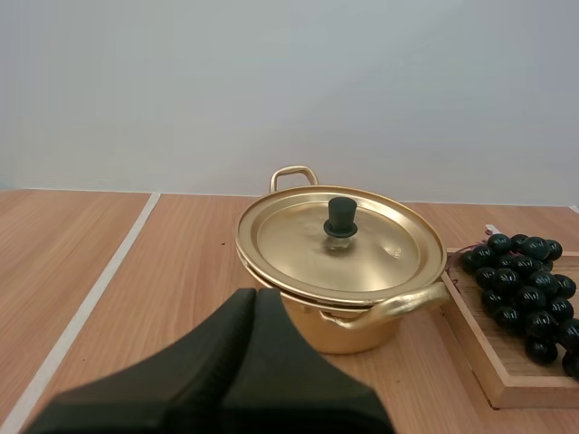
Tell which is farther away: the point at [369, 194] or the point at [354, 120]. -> the point at [354, 120]
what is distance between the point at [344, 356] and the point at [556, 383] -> approximately 145mm
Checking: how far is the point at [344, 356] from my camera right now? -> approximately 276mm
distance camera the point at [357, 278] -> approximately 247mm
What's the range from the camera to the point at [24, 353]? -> approximately 262mm
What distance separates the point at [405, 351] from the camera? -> approximately 283mm
